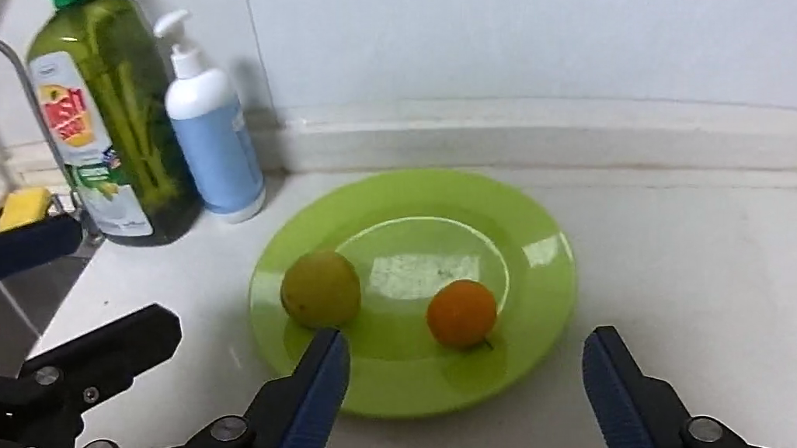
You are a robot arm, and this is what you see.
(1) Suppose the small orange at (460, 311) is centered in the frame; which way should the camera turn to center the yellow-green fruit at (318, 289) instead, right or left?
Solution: left
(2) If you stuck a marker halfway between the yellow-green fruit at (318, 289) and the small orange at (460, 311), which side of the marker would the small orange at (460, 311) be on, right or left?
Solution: right
